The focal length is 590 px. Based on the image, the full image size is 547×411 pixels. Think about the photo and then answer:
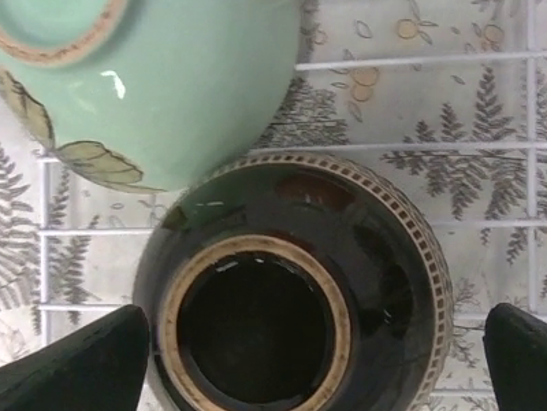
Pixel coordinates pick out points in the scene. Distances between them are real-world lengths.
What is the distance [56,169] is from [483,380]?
0.674 feet

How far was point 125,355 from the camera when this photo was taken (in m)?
0.134

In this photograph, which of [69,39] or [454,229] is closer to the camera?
[69,39]

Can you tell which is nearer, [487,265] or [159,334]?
[159,334]

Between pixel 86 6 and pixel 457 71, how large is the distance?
139mm

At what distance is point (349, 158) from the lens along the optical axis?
0.795ft

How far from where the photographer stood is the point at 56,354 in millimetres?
110

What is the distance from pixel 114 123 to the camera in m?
0.184

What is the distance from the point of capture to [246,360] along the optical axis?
15.9cm

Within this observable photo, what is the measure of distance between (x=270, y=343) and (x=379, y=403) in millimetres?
34

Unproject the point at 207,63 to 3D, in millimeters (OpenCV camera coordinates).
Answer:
(-19, -41, 176)

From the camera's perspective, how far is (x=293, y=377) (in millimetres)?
155

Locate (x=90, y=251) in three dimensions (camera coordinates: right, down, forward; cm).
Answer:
(-8.1, 2.1, 26.9)

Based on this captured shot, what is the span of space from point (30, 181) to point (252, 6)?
150 millimetres

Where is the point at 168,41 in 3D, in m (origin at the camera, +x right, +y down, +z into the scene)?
(-0.029, -0.045, 0.171)

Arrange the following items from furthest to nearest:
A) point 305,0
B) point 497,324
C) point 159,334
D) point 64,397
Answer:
point 305,0, point 159,334, point 497,324, point 64,397

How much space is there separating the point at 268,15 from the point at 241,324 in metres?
0.095

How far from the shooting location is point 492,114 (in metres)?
0.230

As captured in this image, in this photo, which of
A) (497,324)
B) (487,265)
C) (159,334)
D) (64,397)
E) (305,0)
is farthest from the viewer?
(305,0)

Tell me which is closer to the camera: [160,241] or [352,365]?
[352,365]

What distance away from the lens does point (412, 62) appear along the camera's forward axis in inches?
9.35

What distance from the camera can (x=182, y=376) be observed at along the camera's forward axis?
0.532ft

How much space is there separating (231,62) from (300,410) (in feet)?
0.333
